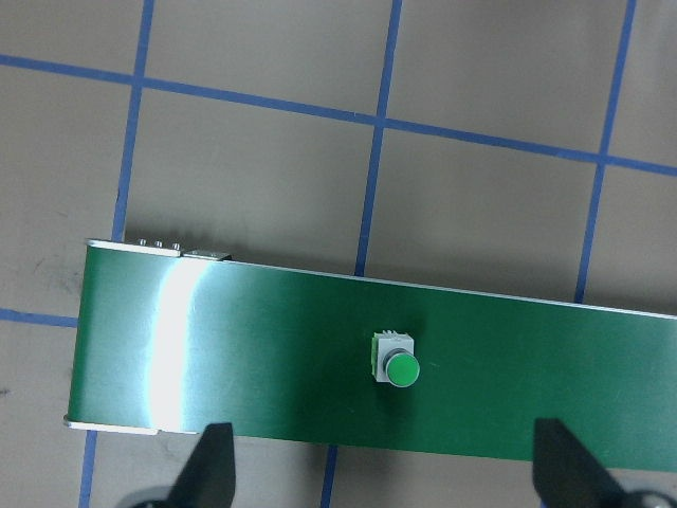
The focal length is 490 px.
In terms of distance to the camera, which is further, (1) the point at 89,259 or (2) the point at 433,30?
(2) the point at 433,30

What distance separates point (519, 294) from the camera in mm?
528

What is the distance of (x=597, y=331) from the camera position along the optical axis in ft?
1.501

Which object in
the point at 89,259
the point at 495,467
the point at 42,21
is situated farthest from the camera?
the point at 495,467

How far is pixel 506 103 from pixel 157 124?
36.0cm

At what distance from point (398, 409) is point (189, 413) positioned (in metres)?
0.184

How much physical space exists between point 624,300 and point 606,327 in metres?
0.105

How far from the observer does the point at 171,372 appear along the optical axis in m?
0.423

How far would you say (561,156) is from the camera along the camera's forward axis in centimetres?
52.7

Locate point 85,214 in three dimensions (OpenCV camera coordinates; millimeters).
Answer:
(-255, -36, 480)

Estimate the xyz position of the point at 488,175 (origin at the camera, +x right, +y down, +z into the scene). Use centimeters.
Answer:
(15.2, -8.1, 51.9)

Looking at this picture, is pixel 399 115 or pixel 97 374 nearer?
pixel 97 374

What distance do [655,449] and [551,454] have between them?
1.438 ft

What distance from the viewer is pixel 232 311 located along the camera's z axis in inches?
16.82

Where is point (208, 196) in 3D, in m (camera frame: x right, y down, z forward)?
(-0.136, -0.055, 0.491)

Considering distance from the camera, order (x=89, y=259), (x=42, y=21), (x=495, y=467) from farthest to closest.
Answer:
(x=495, y=467)
(x=42, y=21)
(x=89, y=259)

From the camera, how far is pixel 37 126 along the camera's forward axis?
0.472 metres

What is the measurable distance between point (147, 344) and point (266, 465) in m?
0.187

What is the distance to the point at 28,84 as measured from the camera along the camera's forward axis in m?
0.470

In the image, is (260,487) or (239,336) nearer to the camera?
(239,336)

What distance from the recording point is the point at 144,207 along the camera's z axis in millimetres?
485

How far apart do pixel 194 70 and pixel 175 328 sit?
25.4 centimetres

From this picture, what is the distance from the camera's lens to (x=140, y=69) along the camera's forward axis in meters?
0.480
